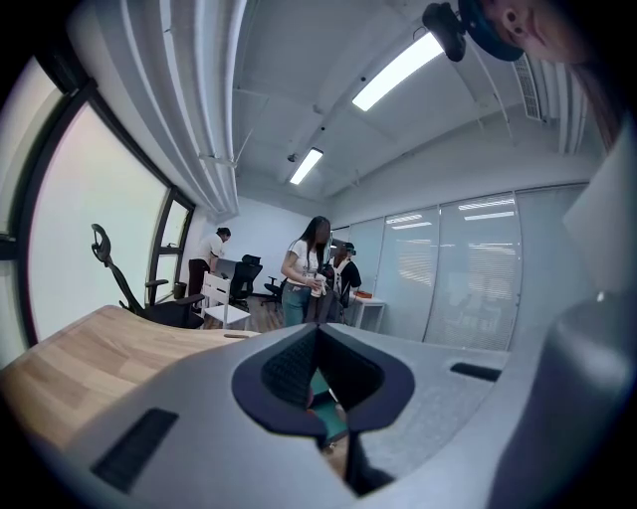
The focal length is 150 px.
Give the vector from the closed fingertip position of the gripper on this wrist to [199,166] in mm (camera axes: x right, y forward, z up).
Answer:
(-1441, 1292, 1102)

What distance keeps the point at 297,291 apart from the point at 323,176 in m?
3.35

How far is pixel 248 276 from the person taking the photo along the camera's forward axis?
2.55 meters

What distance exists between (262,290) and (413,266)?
355.8 centimetres

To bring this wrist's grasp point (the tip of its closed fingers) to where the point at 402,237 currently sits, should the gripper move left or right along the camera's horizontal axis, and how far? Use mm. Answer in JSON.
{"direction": "right", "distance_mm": 1529}

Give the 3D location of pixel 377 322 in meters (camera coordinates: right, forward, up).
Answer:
(1.097, 2.445, -1.279)

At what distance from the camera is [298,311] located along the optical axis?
1225 millimetres

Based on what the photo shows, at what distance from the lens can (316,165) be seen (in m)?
3.23

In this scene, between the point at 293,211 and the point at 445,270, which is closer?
the point at 445,270

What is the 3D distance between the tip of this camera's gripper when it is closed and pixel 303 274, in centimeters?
116.7

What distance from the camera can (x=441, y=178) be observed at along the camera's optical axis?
187.9 cm

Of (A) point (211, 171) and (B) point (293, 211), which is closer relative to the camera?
(A) point (211, 171)

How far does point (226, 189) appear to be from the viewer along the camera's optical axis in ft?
6.59

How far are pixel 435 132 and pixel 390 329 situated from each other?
340.4 cm

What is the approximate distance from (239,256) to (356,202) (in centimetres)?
337.7

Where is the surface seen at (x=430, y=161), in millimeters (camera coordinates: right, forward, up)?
(2030, 2052, 1624)

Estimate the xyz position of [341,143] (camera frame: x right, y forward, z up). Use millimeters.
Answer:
(475, 2458, 2064)

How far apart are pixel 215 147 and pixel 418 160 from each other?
3.23 meters

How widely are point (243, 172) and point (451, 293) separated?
5.06 metres

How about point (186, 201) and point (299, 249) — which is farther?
point (186, 201)

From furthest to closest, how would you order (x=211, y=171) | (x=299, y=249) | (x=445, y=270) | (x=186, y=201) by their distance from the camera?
(x=186, y=201) > (x=445, y=270) > (x=211, y=171) > (x=299, y=249)

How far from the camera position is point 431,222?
2.00 meters

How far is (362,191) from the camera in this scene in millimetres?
3662

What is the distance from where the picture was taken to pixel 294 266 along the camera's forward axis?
1.25 meters

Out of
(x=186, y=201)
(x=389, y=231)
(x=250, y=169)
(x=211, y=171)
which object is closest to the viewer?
(x=211, y=171)

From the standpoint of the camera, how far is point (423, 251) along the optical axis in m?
2.06

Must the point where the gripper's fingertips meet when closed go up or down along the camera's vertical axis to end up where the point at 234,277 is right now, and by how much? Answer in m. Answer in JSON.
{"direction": "down", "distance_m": 0.401}
